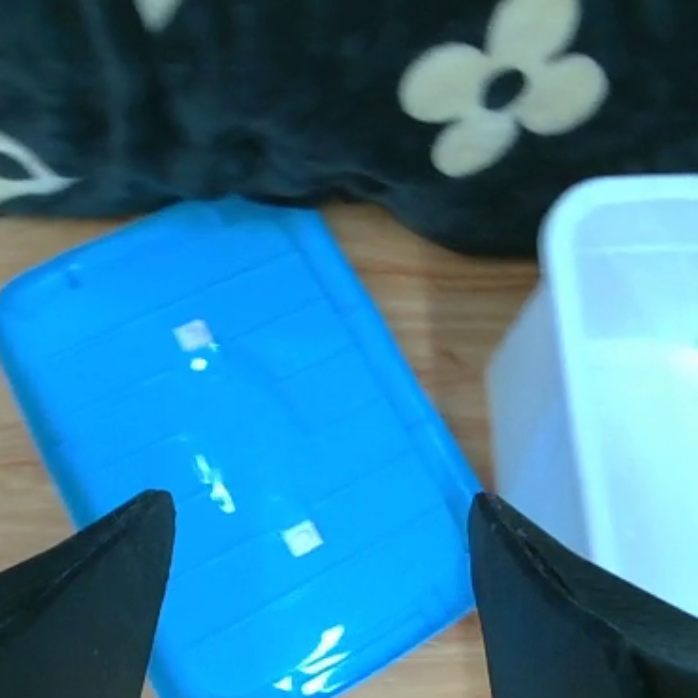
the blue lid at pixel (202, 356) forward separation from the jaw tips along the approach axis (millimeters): 269
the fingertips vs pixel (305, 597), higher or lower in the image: higher
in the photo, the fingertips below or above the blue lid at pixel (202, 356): below
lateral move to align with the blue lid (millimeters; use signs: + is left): 94
